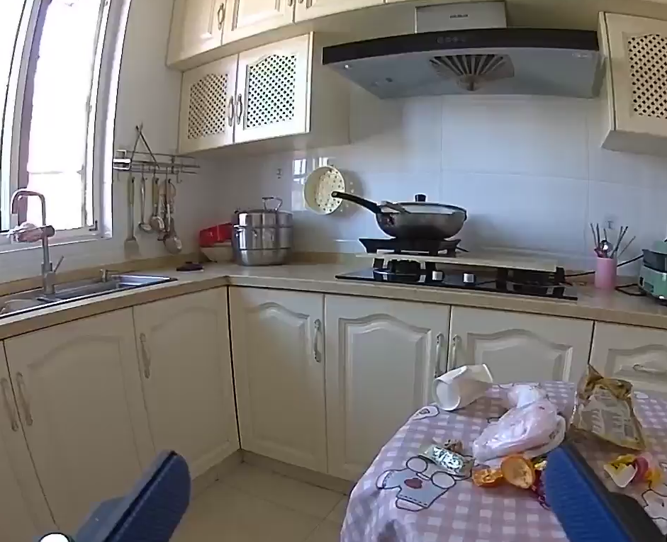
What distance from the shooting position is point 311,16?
150.2cm

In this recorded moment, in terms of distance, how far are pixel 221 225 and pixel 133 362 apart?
3.270 ft

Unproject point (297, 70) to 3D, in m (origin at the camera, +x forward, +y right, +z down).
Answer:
(1.690, -0.160, -0.842)

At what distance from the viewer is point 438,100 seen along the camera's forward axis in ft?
5.709

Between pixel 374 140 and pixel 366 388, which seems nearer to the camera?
pixel 366 388

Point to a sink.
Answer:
(56, 299)

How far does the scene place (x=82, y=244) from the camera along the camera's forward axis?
1.614m

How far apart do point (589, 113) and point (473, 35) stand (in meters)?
0.642

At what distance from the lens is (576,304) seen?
1.050m

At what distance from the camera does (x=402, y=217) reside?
146.1 centimetres

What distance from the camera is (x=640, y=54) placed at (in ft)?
3.472

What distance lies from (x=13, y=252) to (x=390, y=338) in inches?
55.46

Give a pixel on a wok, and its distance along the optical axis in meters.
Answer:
[422,221], 1.463 meters

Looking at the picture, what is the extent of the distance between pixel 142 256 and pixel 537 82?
1819 millimetres

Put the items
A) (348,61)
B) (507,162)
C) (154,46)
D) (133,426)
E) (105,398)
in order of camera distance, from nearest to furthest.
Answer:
(105,398)
(133,426)
(348,61)
(507,162)
(154,46)

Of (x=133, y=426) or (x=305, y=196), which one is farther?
(x=305, y=196)

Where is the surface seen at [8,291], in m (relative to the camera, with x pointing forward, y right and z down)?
(1.295, -1.210, 0.029)

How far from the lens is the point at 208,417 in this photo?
4.973 feet

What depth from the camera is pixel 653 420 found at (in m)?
0.518
